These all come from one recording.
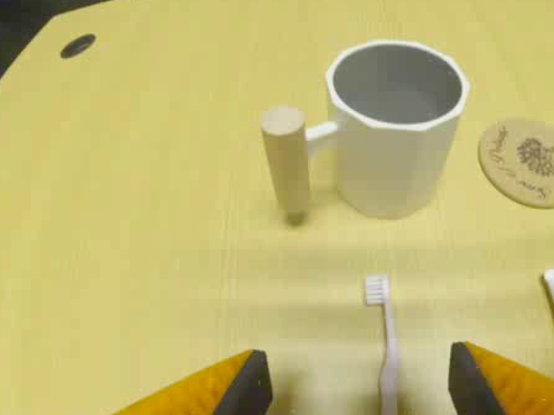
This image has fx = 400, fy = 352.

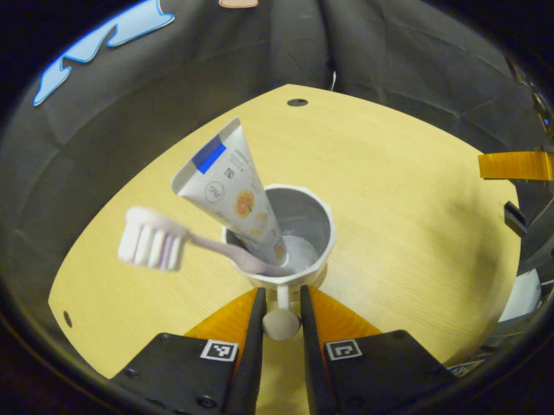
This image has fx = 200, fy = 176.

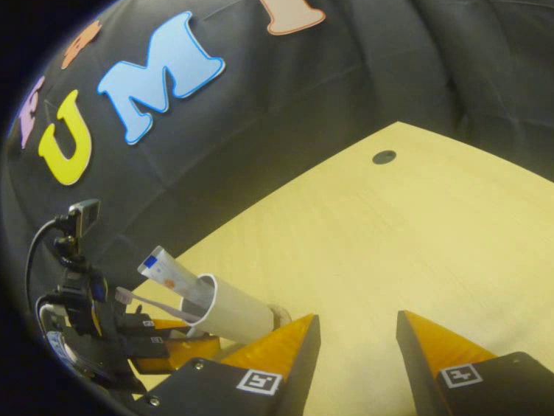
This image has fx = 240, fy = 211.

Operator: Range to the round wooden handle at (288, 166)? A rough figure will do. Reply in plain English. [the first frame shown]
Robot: Looks like 22 centimeters.
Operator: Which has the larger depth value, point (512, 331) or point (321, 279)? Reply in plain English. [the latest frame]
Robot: Point (321, 279) lies farther out.
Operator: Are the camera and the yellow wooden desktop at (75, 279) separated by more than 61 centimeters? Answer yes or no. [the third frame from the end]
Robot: No.
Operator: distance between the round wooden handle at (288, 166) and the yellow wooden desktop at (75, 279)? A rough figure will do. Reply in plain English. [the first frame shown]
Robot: Close to 20 centimeters.
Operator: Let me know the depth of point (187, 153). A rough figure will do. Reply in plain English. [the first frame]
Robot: That's 33 centimeters.
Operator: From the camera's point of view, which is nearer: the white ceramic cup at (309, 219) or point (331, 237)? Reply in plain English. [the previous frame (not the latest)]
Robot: Point (331, 237) is closest.
